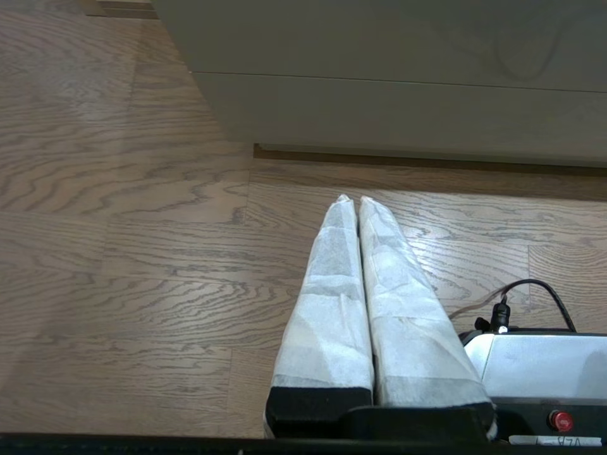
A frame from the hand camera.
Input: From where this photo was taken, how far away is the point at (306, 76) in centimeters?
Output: 60.0 cm
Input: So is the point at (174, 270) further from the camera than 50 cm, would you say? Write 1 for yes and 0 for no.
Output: 1
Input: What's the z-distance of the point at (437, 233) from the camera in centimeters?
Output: 89.3 cm
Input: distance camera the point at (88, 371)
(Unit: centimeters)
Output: 87.5 cm
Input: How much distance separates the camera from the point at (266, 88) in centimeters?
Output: 64.9 cm
